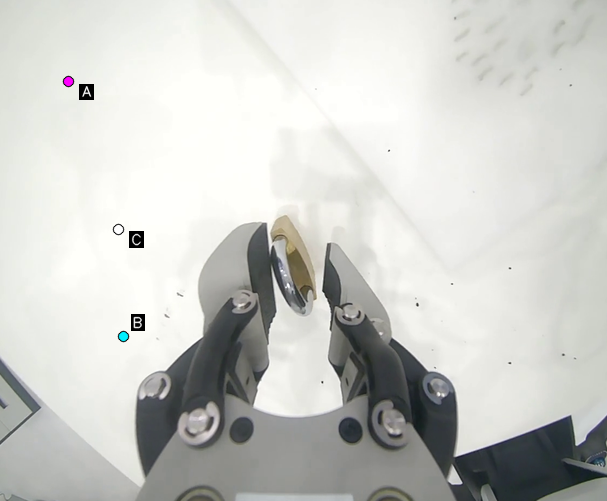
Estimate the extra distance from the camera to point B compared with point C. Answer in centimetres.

3.2 cm

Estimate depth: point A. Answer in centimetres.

14.1 cm

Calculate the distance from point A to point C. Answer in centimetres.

9.2 cm

